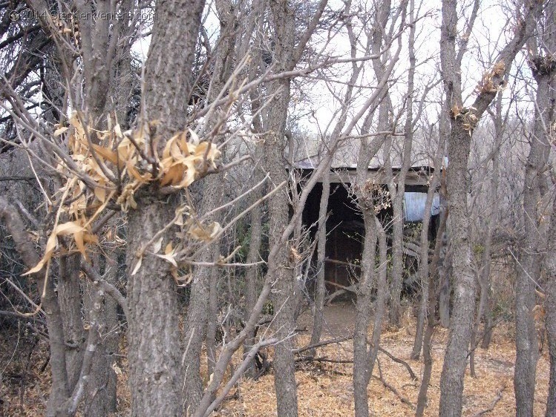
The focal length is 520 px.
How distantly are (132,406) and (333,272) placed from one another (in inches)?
519

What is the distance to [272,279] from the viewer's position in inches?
72.6

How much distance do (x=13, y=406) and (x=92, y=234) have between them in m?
6.92

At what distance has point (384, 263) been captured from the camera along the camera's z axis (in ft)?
20.5

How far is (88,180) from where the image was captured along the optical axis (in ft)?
4.11

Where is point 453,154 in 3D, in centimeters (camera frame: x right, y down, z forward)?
(151, -47, 452)

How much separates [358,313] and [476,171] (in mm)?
5824

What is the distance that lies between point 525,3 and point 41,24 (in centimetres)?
437

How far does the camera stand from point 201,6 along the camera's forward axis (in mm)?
1484

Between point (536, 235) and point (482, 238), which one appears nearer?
point (536, 235)

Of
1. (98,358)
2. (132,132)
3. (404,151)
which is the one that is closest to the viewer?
(132,132)

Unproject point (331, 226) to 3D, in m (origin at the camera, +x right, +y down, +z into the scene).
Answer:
(1.46, 0.50, 14.25)

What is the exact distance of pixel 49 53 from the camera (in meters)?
6.42

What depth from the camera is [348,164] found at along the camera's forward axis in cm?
1242

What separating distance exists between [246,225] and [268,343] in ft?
32.9

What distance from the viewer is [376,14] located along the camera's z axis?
5032mm

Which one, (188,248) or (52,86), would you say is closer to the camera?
(188,248)

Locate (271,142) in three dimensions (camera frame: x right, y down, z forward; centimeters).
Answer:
(-6, -55, 437)

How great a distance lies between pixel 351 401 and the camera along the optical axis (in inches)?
291

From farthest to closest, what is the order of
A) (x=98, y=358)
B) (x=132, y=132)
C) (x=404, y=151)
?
1. (x=404, y=151)
2. (x=98, y=358)
3. (x=132, y=132)

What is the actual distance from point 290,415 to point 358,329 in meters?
1.18

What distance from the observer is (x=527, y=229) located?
653 cm

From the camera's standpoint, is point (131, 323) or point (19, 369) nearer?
point (131, 323)
